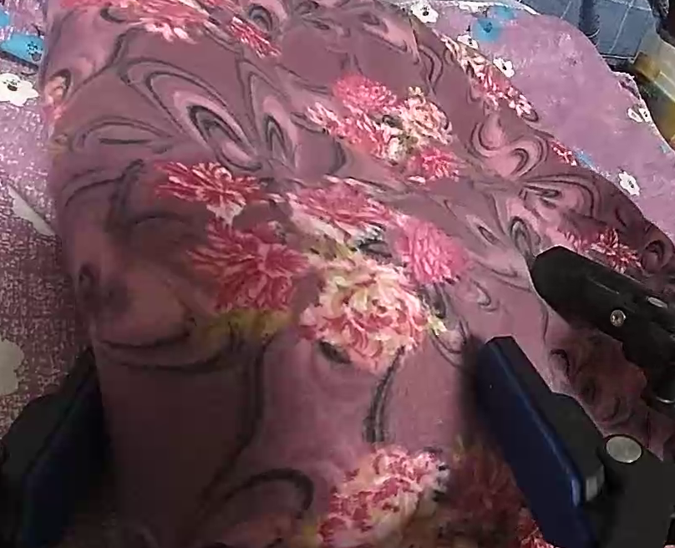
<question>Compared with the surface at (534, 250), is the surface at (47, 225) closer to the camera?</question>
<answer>Yes.</answer>
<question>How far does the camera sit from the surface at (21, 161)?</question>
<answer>Estimated at 4.9 inches.</answer>
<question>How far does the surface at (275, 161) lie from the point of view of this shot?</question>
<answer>Around 5.2 inches.</answer>
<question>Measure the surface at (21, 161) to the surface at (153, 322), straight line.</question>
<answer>Close to 3.1 inches.</answer>
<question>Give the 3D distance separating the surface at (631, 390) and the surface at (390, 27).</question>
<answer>Around 6.8 inches, point to point.</answer>
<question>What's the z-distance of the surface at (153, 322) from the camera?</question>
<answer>Roughly 3.5 inches.</answer>
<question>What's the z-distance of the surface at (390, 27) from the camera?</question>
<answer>About 7.8 inches from the camera.</answer>
